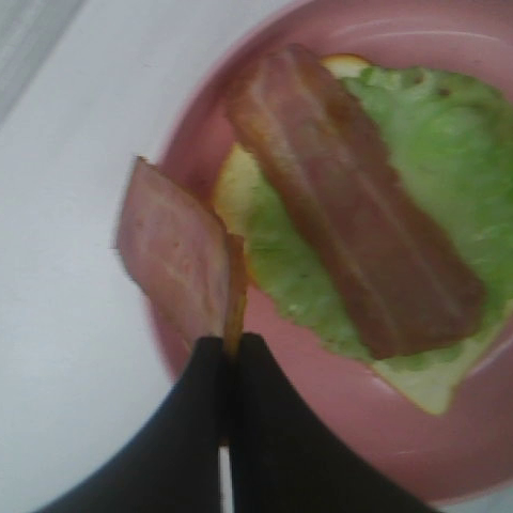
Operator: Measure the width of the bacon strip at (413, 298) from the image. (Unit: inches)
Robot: about 1.7 inches
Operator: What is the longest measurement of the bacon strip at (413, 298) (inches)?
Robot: about 5.1 inches
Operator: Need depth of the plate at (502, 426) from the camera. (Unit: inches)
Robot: about 8.8 inches
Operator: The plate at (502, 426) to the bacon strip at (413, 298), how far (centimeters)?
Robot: about 7.2 centimeters
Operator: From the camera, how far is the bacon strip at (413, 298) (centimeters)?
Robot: about 20.4 centimeters
